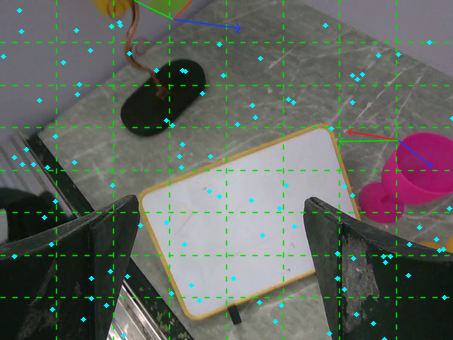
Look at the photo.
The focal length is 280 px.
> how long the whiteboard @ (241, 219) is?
29.9 cm
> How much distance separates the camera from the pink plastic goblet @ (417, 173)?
39.4 cm
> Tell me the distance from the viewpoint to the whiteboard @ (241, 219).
40.4 cm
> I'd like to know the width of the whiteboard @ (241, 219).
21.1 cm
